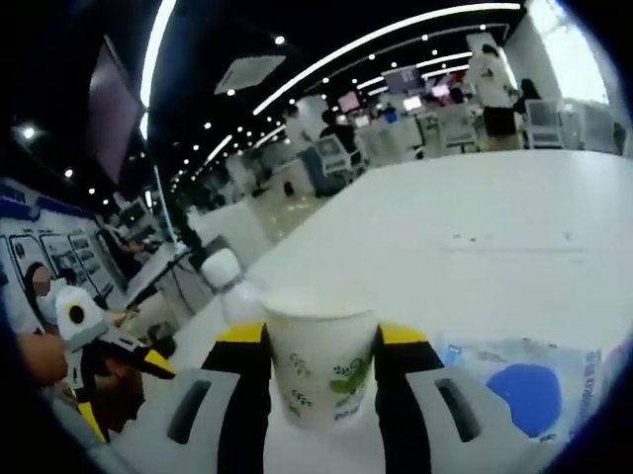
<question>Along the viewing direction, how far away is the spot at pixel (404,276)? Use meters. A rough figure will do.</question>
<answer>about 0.30 meters</answer>
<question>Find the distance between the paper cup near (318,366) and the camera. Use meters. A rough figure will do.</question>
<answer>about 0.08 meters</answer>
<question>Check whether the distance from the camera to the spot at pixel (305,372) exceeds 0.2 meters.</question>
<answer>no</answer>
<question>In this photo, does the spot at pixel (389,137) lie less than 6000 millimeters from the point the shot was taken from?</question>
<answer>yes</answer>
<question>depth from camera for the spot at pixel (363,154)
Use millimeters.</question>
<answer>about 2960 millimeters</answer>
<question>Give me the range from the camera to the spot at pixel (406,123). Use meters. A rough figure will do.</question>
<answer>about 2.84 meters</answer>
